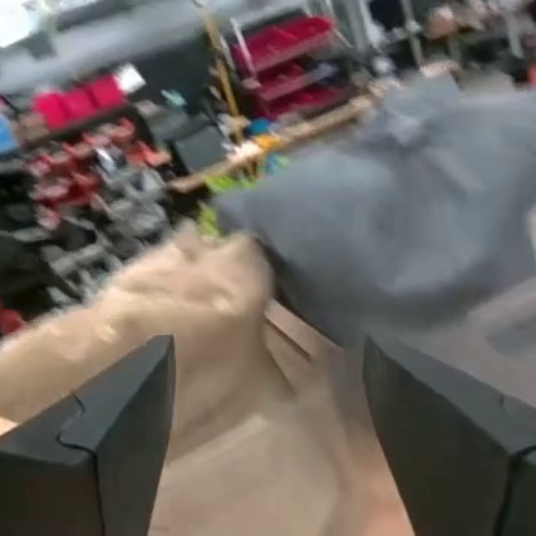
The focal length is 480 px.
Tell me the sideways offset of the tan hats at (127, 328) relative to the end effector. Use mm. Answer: Left 59mm.
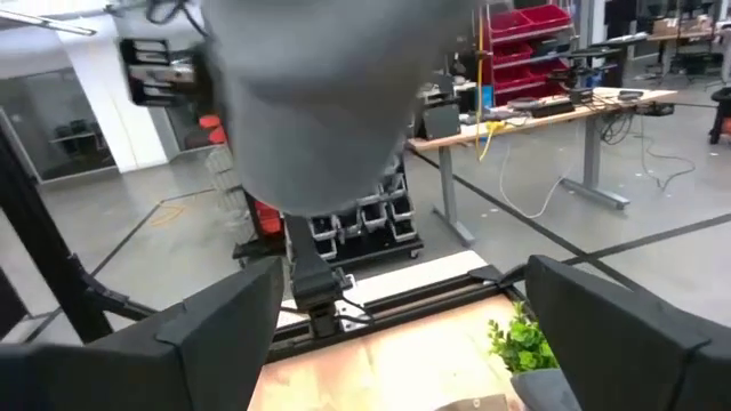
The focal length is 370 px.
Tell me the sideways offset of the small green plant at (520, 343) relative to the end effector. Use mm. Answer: Right 174mm.
